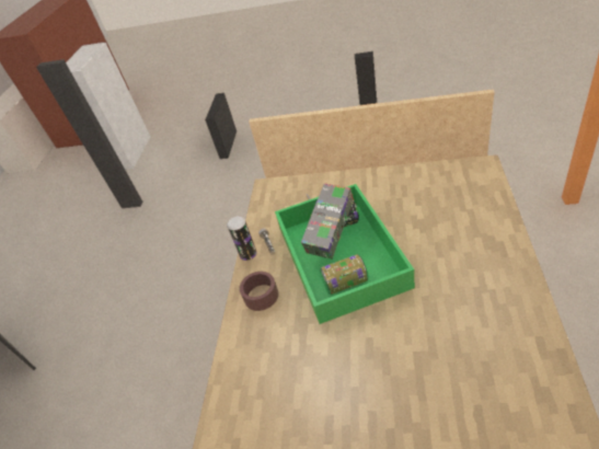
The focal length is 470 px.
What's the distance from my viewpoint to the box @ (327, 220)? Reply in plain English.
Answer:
123 centimeters.
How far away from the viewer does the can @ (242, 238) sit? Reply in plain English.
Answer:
Roughly 130 centimeters from the viewpoint.
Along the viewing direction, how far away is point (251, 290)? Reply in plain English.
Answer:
Its depth is about 128 centimeters.
